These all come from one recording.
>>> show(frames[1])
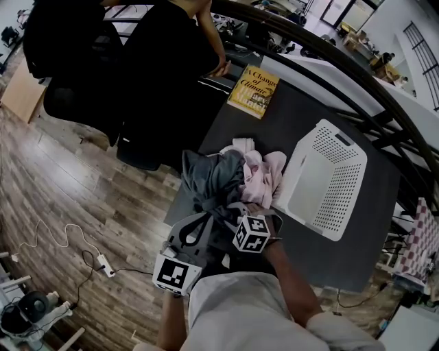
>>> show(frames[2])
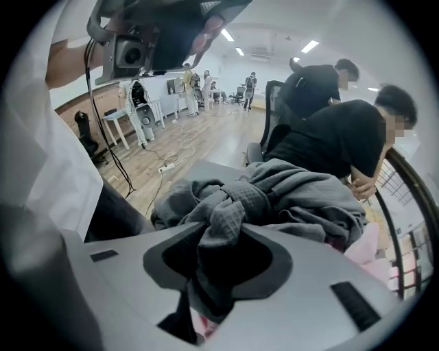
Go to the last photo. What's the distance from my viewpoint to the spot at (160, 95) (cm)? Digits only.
231
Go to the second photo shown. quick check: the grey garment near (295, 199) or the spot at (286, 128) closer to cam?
grey garment near (295, 199)
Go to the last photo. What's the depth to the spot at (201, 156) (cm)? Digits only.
153
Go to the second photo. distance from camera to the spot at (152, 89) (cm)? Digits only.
200
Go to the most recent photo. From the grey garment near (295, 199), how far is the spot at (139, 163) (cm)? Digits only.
180
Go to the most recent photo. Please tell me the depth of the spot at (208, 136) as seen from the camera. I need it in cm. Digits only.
199
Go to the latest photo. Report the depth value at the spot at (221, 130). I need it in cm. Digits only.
220
